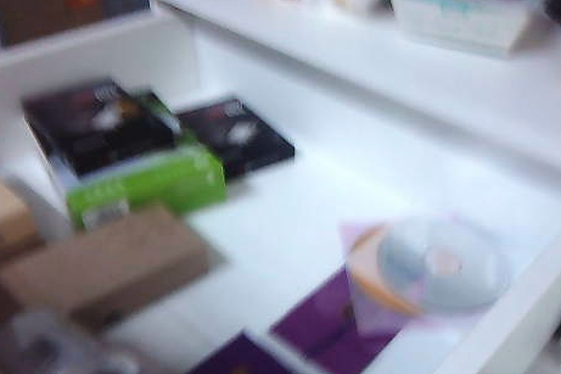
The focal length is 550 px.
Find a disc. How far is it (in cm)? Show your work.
Location: (442, 266)
Endpoints: (379, 265), (506, 265)
Size in pixels = 506 − 379 = 127 px
True size ≈ 11.4 cm
Distance from the camera = focal length × true size / size in pixels = 550 × 11.4 / 127 = 49.4 cm
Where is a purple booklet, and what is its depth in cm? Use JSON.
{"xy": [320, 327], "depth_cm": 44.6}
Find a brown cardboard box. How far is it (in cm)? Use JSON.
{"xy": [95, 277], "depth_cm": 43.8}
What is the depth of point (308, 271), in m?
0.497
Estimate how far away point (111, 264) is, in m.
0.448
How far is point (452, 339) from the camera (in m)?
0.442
